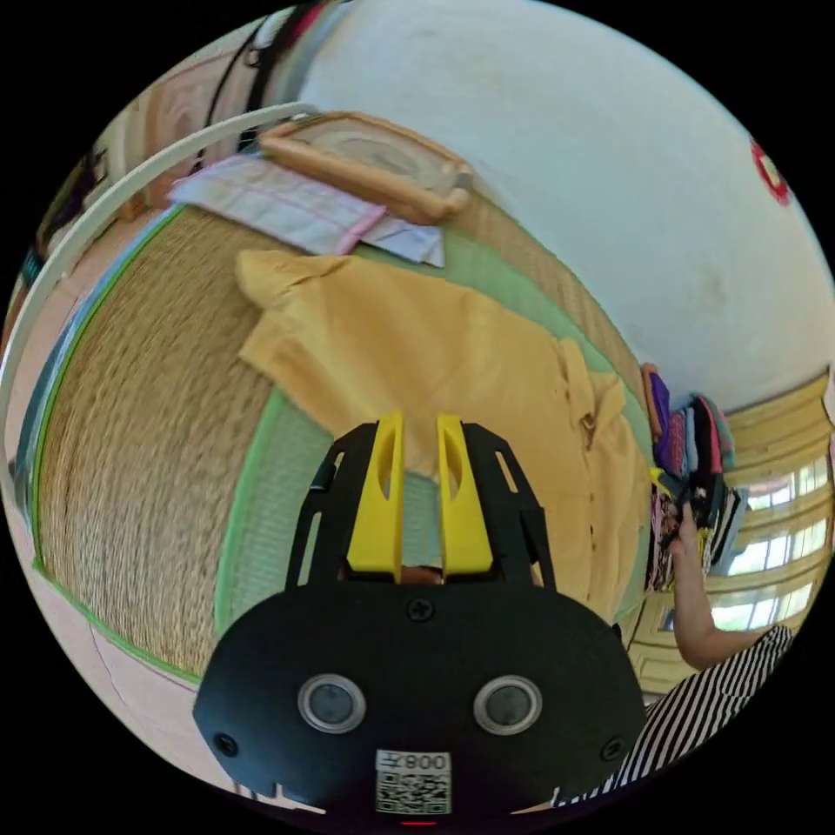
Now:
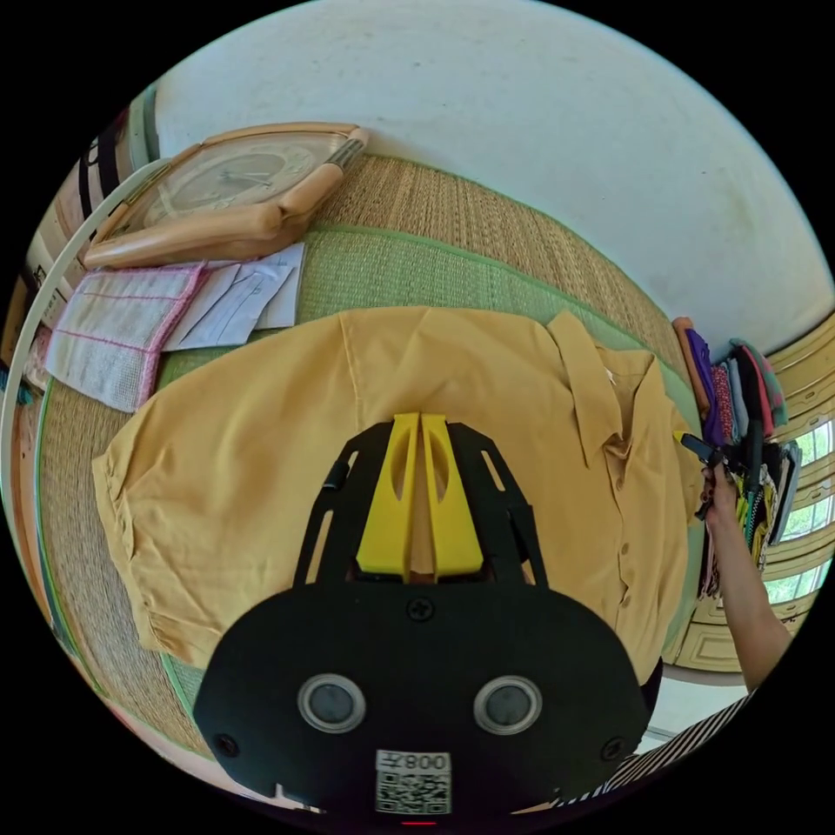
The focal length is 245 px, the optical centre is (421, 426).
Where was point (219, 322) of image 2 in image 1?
[398, 245]
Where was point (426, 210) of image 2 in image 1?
[496, 238]
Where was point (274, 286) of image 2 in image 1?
[428, 244]
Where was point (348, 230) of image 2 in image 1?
[458, 233]
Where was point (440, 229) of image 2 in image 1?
[503, 252]
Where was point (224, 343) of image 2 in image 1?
[404, 257]
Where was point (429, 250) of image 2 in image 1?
[498, 262]
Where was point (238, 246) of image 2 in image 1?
[409, 210]
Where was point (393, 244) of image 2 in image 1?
[482, 252]
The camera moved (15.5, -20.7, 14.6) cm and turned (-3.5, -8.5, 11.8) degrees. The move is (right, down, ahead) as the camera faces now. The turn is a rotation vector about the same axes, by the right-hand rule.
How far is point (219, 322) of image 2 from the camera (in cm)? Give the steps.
Match in image 1: (398, 245)
Lens distortion: too large to triangulate
Estimated depth: about 18.6 cm
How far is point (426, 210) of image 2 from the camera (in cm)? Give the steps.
Match in image 1: (496, 238)
Lens distortion: too large to triangulate
Estimated depth: about 31.6 cm
